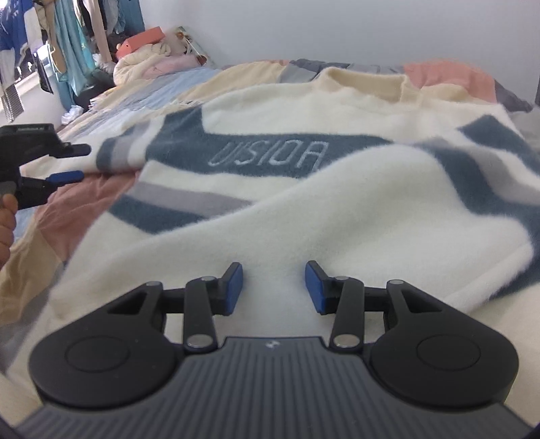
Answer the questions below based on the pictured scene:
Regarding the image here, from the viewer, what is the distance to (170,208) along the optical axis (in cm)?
20.9

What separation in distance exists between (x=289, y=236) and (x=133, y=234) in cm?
14.7

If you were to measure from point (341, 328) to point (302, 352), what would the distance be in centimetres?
1.5

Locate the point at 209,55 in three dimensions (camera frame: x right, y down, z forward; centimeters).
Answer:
(-45.5, -107.2, 152.4)

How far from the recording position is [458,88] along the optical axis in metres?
0.37

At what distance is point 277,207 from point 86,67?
5.412ft

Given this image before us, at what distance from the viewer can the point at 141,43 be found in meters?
1.29

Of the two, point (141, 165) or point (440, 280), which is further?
point (141, 165)

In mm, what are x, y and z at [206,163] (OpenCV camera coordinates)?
(-66, -41, 243)

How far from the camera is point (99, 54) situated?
1.07 m

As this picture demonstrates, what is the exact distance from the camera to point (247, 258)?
0.15 metres

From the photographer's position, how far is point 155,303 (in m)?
0.07

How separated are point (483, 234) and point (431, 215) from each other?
39mm

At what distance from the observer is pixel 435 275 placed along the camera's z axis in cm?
11.0

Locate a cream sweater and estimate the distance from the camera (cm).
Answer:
[338, 111], 32.1 cm

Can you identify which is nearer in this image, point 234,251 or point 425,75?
point 234,251

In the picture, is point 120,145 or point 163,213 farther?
point 120,145

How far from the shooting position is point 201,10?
126.1cm

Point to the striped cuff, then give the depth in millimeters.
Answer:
(115, 152), 316 millimeters
